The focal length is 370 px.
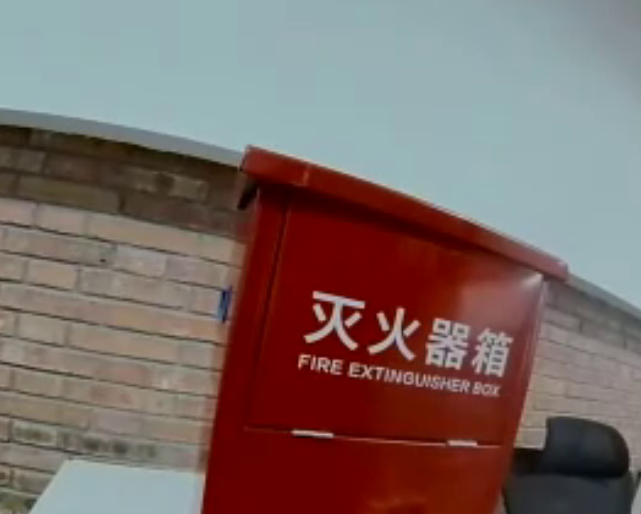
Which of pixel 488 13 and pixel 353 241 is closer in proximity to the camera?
pixel 353 241

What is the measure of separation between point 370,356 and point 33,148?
820 mm

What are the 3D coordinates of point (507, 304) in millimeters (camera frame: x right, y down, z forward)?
(193, 44, 359)

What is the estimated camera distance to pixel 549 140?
39.33 inches

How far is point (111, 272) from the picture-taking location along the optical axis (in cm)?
71.5

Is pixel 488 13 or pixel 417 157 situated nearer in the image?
pixel 417 157

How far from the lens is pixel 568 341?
3.725ft

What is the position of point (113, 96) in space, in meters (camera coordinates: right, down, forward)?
(-0.376, -0.311, 0.638)

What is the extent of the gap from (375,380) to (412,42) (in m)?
0.857

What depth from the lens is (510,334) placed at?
1.178 ft

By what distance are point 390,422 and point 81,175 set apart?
0.768 m

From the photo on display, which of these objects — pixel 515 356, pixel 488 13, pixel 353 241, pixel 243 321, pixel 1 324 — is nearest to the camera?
pixel 243 321

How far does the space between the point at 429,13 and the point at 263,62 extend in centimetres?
47.6

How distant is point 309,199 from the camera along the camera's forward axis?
12.11 inches

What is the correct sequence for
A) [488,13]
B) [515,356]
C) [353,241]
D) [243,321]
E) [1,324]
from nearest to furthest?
1. [243,321]
2. [353,241]
3. [515,356]
4. [1,324]
5. [488,13]

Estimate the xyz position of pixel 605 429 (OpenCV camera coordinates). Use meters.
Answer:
(0.903, 0.494, 0.908)

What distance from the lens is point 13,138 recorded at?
0.670 m

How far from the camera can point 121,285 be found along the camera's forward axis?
719 millimetres

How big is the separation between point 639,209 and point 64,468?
191.4 centimetres

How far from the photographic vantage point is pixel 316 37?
2.570 feet

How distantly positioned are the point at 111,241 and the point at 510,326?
0.736 meters

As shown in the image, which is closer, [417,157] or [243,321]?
[243,321]

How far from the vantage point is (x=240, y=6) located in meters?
0.735
